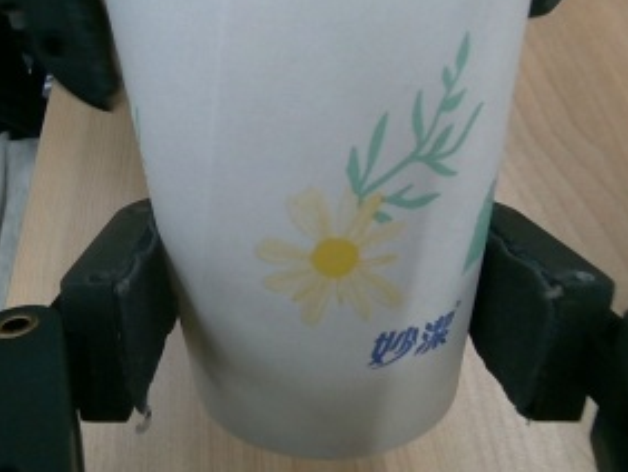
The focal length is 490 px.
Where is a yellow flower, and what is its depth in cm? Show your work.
Location: (328, 270)
Opposite edges: (256, 255), (395, 259)
Size in pixels = √((395 − 256)² + (259 − 255)²) = 139 px
Actual size ≈ 1.9 cm
Depth = focal length × actual size / size in pixels = 490 × 1.9 / 139 = 6.7 cm
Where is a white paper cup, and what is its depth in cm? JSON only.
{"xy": [321, 52], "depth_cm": 5.4}
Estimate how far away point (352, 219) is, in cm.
6.4
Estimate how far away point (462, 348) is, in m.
0.088
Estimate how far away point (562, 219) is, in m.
0.187
